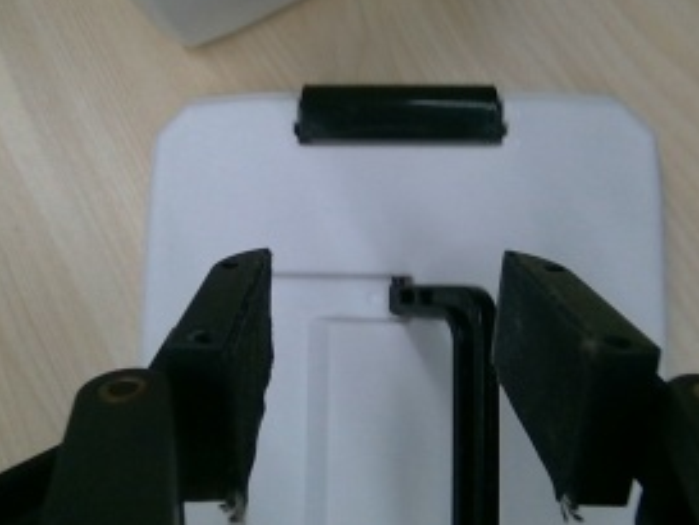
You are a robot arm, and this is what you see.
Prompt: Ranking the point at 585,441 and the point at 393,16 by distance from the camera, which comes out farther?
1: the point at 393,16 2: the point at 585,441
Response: 1: the point at 393,16

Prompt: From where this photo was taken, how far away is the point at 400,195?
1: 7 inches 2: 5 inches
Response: 1: 7 inches

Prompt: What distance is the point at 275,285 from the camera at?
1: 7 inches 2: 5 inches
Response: 1: 7 inches

